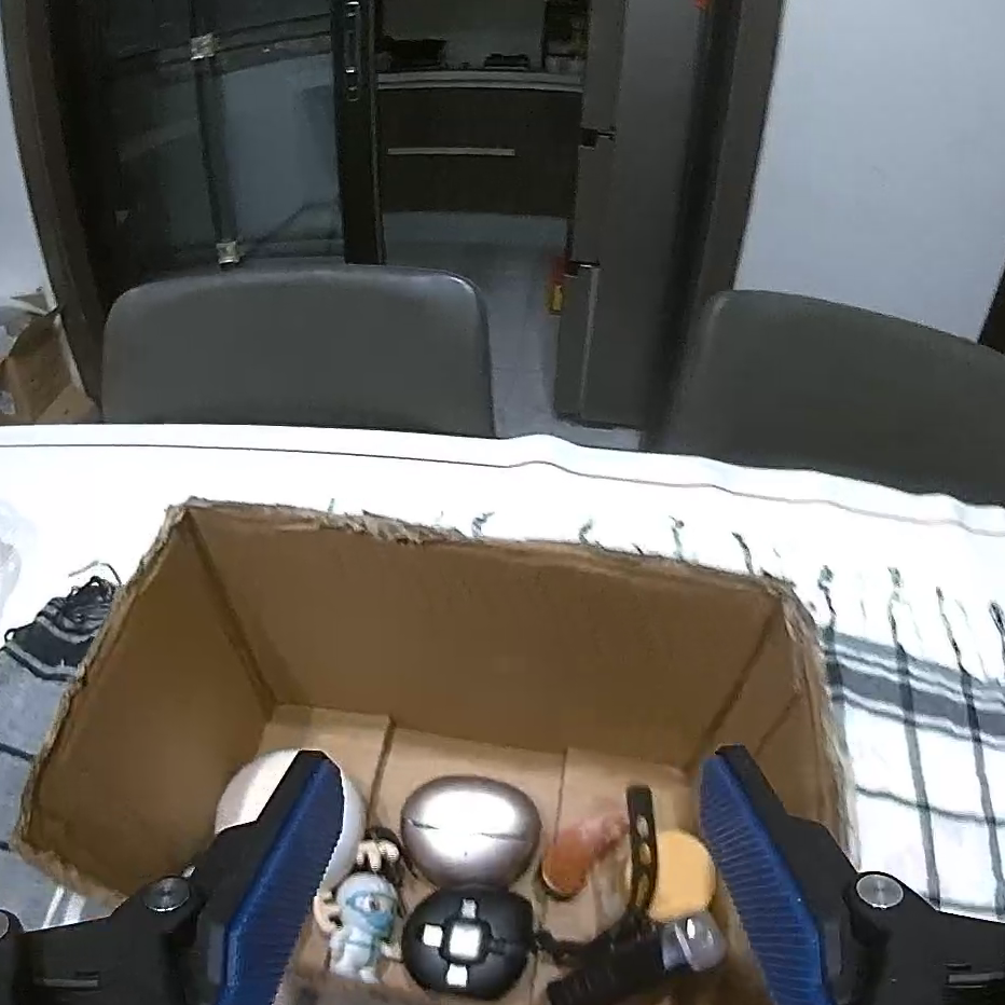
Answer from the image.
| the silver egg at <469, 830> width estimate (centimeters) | 6.1 |
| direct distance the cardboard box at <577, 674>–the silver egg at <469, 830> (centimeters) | 8.3 |
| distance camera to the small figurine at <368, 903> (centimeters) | 25.6 |
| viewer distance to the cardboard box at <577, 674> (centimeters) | 27.0 |
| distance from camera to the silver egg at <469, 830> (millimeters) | 274 |
